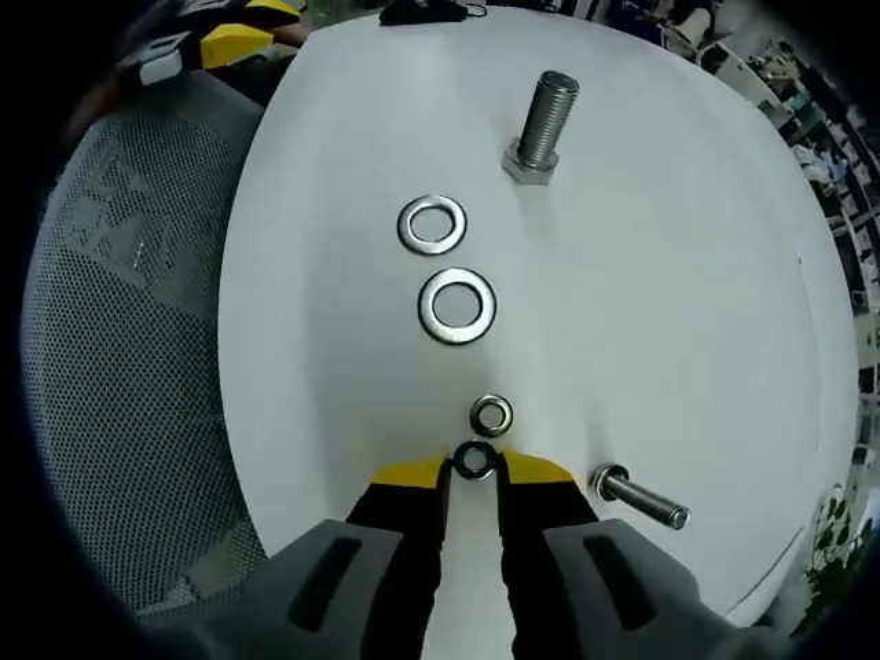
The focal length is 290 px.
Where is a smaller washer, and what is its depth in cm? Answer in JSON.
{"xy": [491, 414], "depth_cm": 12.5}
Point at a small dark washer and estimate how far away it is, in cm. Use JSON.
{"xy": [476, 461], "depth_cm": 12.1}
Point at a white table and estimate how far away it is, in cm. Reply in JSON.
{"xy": [660, 275], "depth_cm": 14.0}
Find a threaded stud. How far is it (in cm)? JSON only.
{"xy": [542, 124], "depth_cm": 11.0}
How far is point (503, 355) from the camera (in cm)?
13.0
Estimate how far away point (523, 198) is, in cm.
14.7
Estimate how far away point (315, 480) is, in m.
0.118
